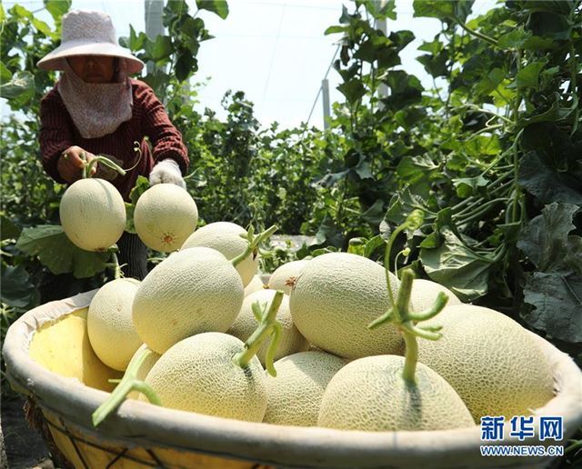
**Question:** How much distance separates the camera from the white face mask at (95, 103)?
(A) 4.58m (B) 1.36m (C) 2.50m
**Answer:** (C)

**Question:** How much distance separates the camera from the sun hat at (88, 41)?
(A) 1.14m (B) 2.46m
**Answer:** (B)

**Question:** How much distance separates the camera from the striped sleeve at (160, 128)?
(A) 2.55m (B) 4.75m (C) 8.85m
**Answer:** (A)

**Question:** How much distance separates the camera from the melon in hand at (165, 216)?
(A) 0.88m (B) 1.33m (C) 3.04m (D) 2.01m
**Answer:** (D)

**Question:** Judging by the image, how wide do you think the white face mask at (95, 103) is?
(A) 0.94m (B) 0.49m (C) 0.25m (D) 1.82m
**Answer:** (C)

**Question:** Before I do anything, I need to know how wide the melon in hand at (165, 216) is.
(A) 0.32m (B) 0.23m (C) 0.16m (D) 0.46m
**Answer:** (C)

